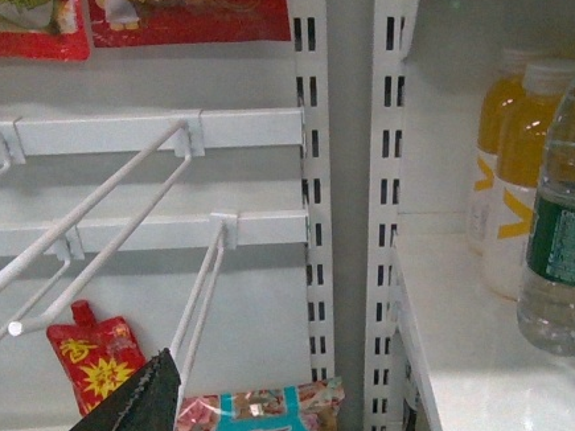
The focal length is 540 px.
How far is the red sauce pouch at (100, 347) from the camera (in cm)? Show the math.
True span: about 8.5 cm
Opposite edges: (63, 366), (132, 332)
Span in pixels = sqrt((132 - 63)^2 + (366 - 332)^2) = 77 px
Depth = focal length * true span / span in pixels = 540 * 8.5 / 77 = 59.6 cm
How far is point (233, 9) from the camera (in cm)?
38.2
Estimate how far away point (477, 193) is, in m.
0.48
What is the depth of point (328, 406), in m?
0.61
